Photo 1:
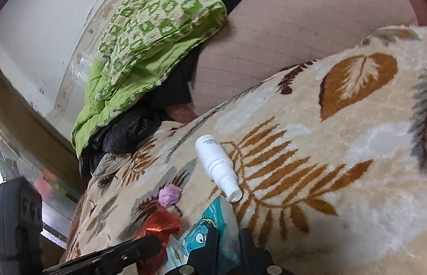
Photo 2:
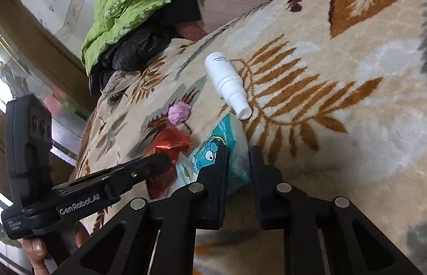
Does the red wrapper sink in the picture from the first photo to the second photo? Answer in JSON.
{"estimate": "no"}
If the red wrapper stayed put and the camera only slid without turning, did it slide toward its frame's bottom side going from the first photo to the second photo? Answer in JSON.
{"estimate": "yes"}
